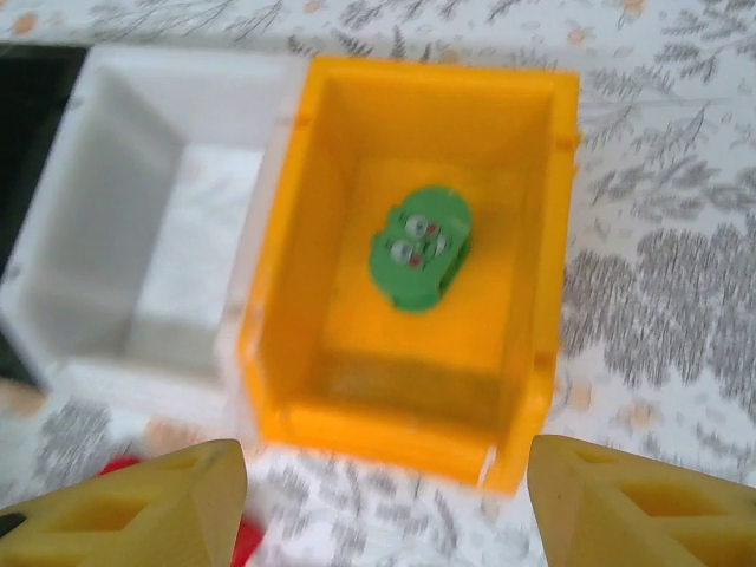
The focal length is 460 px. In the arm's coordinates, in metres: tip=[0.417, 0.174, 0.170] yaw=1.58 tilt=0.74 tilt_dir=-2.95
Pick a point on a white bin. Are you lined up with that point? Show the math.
White bin: pixel (130, 274)
Where the gripper would land if it went straight down: (427, 438)
Offset right in the picture ≈ -0.173 m
Offset up in the picture ≈ 0.094 m
Picture right, in the arm's axes = (cos(yaw), sin(yaw)) = (cos(1.58), sin(1.58)) = (-0.009, 1.000)
Picture up, in the arm's axes = (-sin(yaw), cos(yaw)) = (-1.000, -0.009)
Move = offset right * picture right + offset up * picture up = -0.173 * (-0.009, 1.000) + 0.094 * (-1.000, -0.009) = (-0.092, -0.174) m
Target = tip + move = (0.417, 0.174) + (-0.092, -0.174) = (0.325, 0.000) m
Length of the move = sqrt((-0.092)^2 + (-0.174)^2) = 0.197 m
Lined up (within 0.02 m)? 0.197 >= 0.02, so no
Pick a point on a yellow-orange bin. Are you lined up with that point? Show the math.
Yellow-orange bin: pixel (440, 390)
Where the gripper would land if it went straight down: (427, 438)
Offset right in the picture ≈ 0.004 m
Offset up in the picture ≈ 0.023 m
Picture right, in the arm's axes = (cos(yaw), sin(yaw)) = (cos(1.58), sin(1.58)) = (-0.009, 1.000)
Picture up, in the arm's axes = (-sin(yaw), cos(yaw)) = (-1.000, -0.009)
Move = offset right * picture right + offset up * picture up = 0.004 * (-0.009, 1.000) + 0.023 * (-1.000, -0.009) = (-0.023, 0.004) m
Target = tip + move = (0.417, 0.174) + (-0.023, 0.004) = (0.394, 0.178) m
Length of the move = sqrt((-0.023)^2 + 0.004^2) = 0.023 m
Lined up (within 0.02 m)? 0.023 >= 0.02, so no
